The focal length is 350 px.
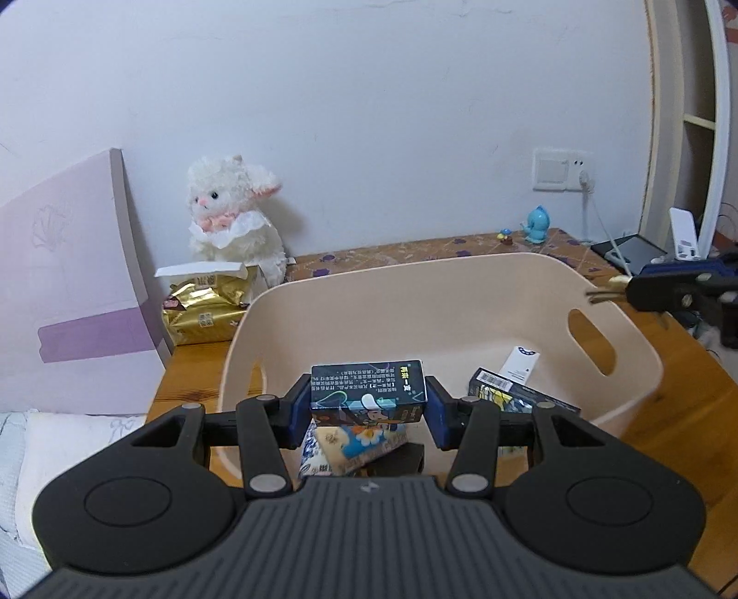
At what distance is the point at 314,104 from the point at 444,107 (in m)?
0.226

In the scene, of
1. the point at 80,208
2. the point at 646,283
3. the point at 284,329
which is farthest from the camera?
the point at 80,208

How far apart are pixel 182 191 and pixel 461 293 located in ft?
1.678

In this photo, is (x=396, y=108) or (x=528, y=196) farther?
(x=528, y=196)

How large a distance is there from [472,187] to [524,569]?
65.6 centimetres

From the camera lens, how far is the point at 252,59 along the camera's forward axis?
0.438m

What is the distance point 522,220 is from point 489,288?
16.39 inches

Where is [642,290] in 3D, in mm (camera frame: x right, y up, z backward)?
(130, 5, -126)

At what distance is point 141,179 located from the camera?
50.5 cm

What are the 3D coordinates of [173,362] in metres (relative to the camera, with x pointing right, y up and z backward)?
(-0.263, -0.082, -0.405)

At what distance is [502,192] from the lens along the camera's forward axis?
0.625 metres

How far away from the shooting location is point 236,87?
1.504 ft

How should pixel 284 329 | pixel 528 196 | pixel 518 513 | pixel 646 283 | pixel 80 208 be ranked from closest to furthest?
pixel 518 513 → pixel 646 283 → pixel 284 329 → pixel 80 208 → pixel 528 196

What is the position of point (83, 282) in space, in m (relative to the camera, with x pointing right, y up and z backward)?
(-0.547, 0.036, -0.490)

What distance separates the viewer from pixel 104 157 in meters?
0.430

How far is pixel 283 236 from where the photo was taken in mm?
616

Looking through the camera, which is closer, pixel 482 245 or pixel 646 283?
pixel 646 283

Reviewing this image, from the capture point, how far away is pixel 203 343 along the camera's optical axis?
1.426 ft

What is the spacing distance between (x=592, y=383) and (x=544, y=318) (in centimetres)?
9.5

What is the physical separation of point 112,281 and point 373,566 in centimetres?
66.1

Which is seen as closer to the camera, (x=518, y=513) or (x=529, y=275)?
(x=518, y=513)

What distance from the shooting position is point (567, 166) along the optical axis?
1.975ft

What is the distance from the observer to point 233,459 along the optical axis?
0.152 meters
